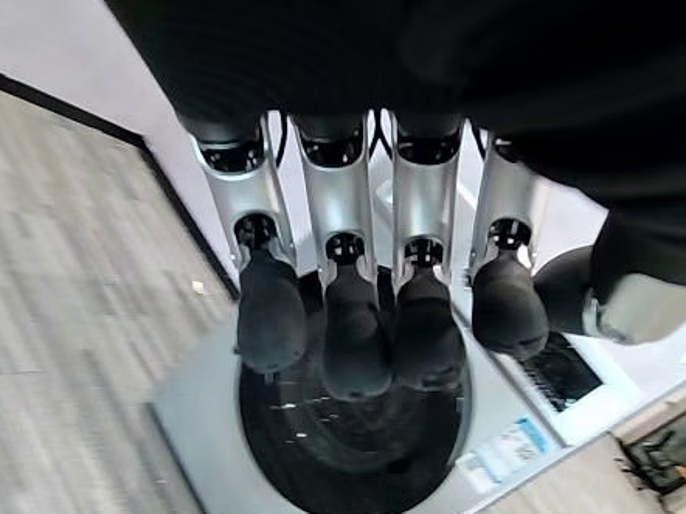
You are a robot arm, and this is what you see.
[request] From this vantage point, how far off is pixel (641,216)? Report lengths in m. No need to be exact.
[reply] 0.07 m
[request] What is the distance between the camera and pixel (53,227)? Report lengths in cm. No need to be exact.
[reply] 129 cm
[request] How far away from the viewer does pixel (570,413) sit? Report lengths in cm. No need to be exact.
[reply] 66 cm
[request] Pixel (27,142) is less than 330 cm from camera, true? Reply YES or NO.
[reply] YES
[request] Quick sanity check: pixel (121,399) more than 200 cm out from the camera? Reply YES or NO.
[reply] NO
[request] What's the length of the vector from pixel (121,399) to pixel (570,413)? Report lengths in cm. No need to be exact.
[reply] 88 cm
